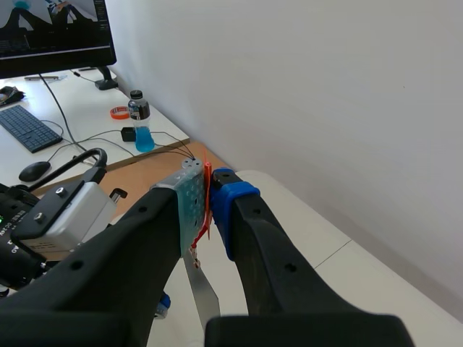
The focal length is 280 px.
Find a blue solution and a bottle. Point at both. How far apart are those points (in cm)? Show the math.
Blue solution: pixel (143, 140), depth ≈ 104.0 cm
Bottle: pixel (139, 106), depth ≈ 93.9 cm
Difference across the image ≈ 10.4 cm
Depth difference = 104.0 - 93.9 = 10.1 cm
Straight-line distance = sqrt(difference across the image^2 + depth difference^2) = sqrt(10.4^2 + 10.1^2) = 14.5 cm
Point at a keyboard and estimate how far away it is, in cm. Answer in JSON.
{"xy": [36, 136], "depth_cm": 106.7}
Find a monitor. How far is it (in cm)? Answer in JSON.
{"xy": [47, 35], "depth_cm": 110.4}
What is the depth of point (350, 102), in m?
0.568
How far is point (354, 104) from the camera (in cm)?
56.3
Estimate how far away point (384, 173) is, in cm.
56.3
